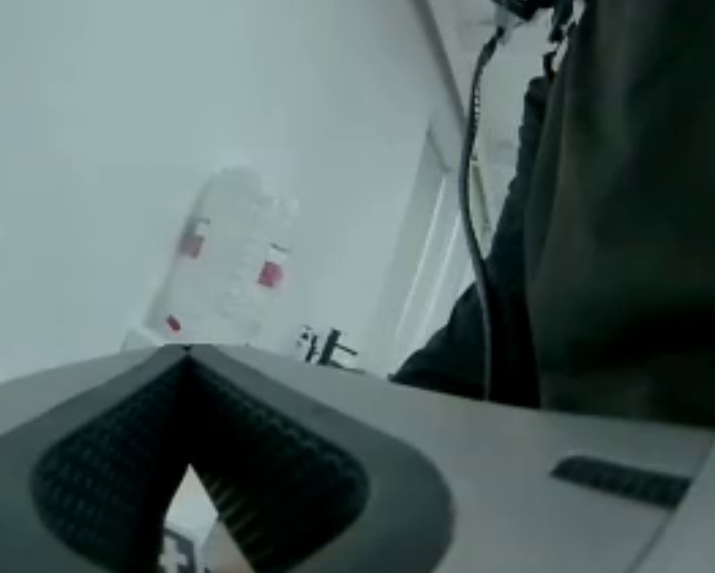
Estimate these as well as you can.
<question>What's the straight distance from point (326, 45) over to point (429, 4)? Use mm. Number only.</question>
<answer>1128</answer>
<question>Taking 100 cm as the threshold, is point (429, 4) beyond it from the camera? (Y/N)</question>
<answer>Y</answer>
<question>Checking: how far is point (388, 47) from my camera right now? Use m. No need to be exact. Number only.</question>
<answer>1.88</answer>
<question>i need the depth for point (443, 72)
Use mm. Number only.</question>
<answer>2784</answer>
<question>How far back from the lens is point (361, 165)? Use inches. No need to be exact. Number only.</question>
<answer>74</answer>
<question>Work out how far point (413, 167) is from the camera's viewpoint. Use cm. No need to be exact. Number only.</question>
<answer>255</answer>
